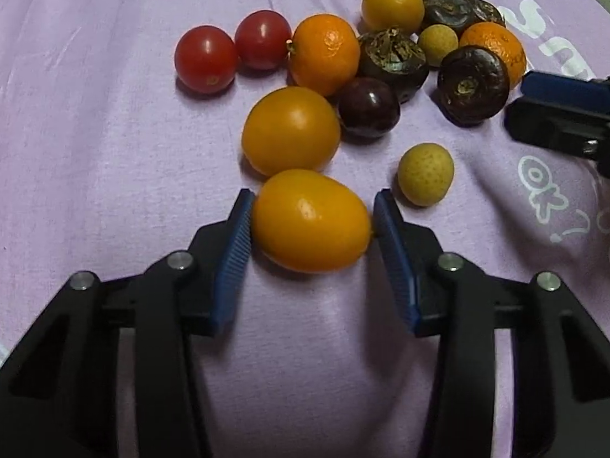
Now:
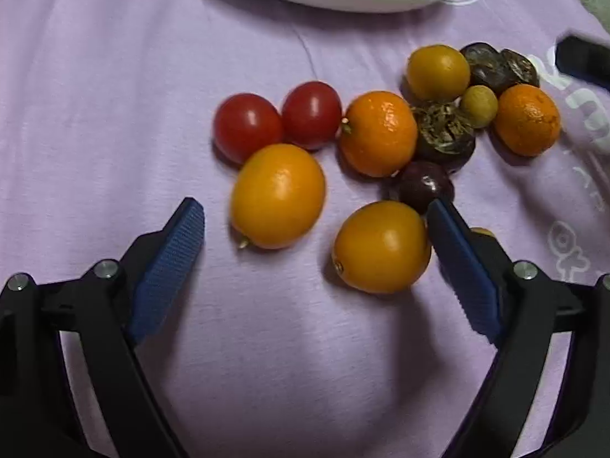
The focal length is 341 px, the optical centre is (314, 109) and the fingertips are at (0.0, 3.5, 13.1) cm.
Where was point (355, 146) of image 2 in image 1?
[298, 63]
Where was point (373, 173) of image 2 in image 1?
[315, 89]
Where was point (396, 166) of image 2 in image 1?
[337, 80]
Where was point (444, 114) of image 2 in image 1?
[389, 35]
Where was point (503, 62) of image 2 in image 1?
[466, 6]
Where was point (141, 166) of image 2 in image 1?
[106, 93]
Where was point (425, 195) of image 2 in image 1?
[363, 106]
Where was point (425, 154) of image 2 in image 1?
[371, 73]
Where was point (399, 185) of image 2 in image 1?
[338, 98]
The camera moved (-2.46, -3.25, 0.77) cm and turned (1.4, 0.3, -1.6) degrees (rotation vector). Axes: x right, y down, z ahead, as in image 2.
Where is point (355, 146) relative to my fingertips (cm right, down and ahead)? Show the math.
In image 1: (298, 63)
Lens distortion: small
Without the rotation = (298, 63) rotated by (-1.4, -0.3, 1.6) degrees = (297, 71)
Parallax in y = 71 - 146 = -75 px
Pixels from centre = 71 - 109 = -38 px
Depth = (focal length × move down - pixels from centre × move ahead) / parallax = (341 × (-3.25) - (-38) × 0.77) / (-75) = (-1108.25 - (-29.26)) / (-75) = -1078.99 / (-75) = 14.4 cm
Right of the camera = (x - centre x) × depth / focal length = (355 - 314) × 14.4 / 341 = 1.7 cm
Down from the camera = (y - centre y) × depth / focal length = (146 - 109) × 14.4 / 341 = 1.6 cm
Offset = (right, down, depth) - fingertips = (1.7, 1.6, 14.4) - (0.0, 3.5, 13.1) = (1.7, -1.9, 1.3) cm
Is that point where the fingertips would close? no
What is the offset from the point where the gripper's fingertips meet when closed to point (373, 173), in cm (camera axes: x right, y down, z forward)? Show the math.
In image 1: (315, 89)
Lens distortion: small
Without the rotation = (315, 89) rotated by (-1.4, -0.3, 1.6) degrees = (314, 97)
Parallax in y = 97 - 173 = -76 px
Pixels from centre = 97 - 109 = -12 px
Depth = (focal length × move down - pixels from centre × move ahead) / parallax = (341 × (-3.25) - (-12) × 0.77) / (-76) = (-1108.25 - (-9.24)) / (-76) = -1099.01 / (-76) = 14.5 cm
Right of the camera = (x - centre x) × depth / focal length = (373 - 314) × 14.5 / 341 = 2.5 cm
Down from the camera = (y - centre y) × depth / focal length = (173 - 109) × 14.5 / 341 = 2.7 cm
Offset = (right, down, depth) - fingertips = (2.5, 2.7, 14.5) - (0.0, 3.5, 13.1) = (2.5, -0.8, 1.4) cm
Is that point where the fingertips would close? no
